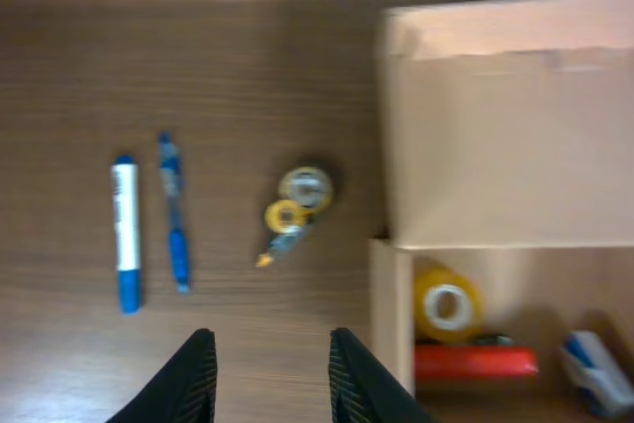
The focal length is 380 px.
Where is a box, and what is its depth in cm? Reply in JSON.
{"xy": [518, 76], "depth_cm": 24.4}
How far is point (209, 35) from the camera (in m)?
0.34
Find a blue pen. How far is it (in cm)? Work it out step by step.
Location: (168, 152)
Edge pixels: (166, 133), (183, 291)
Span in the image = √((183 - 166)² + (291 - 133)²) = 159 px
True span ≈ 14.3 cm
Distance from the camera = focal length · true span / span in the image = 380 · 14.3 / 159 = 34.2 cm
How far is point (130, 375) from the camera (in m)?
0.35
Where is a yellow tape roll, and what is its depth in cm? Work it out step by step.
Location: (447, 297)
Edge pixels: (448, 270), (448, 342)
Span in the image = 342 - 270 = 72 px
True span ≈ 5.7 cm
Distance from the camera = focal length · true span / span in the image = 380 · 5.7 / 72 = 30.1 cm
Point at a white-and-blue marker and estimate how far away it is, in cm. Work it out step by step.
Location: (125, 168)
Edge pixels: (123, 155), (130, 312)
Span in the image = √((130 - 123)² + (312 - 155)²) = 157 px
True span ≈ 13.8 cm
Distance from the camera = focal length · true span / span in the image = 380 · 13.8 / 157 = 33.4 cm
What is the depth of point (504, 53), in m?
0.25
